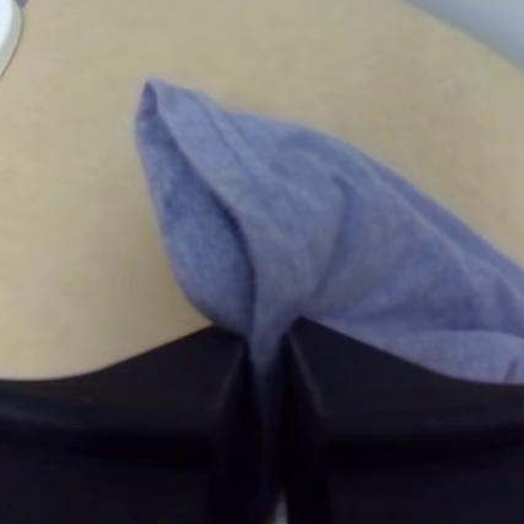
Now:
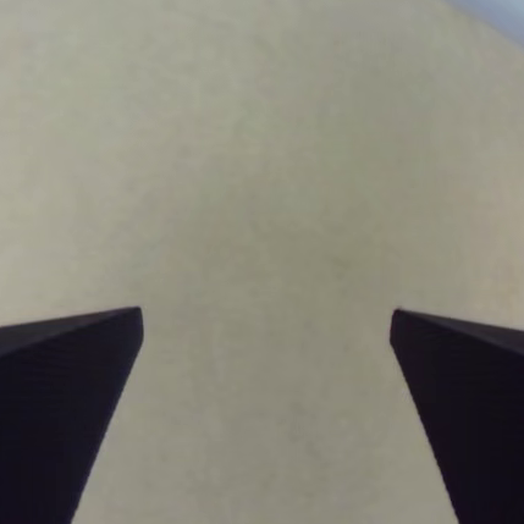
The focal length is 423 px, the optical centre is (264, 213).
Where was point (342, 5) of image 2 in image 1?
out of view
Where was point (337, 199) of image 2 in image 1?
out of view
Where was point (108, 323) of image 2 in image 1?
on the gripper
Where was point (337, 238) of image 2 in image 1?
out of view
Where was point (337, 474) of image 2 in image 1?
out of view
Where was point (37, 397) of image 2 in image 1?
on the gripper
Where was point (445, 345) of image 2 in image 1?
on the gripper
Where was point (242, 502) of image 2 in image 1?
out of view
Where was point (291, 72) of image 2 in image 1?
out of view
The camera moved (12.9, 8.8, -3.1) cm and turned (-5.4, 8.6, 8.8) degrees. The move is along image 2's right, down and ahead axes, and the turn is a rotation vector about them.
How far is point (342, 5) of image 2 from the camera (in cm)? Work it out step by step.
Same point in image 1: out of view, so can't triangulate
Depth by eye ≈ 35.4 cm
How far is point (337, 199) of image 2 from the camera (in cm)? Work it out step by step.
Same point in image 1: out of view, so can't triangulate
Depth by eye ≈ 30.2 cm
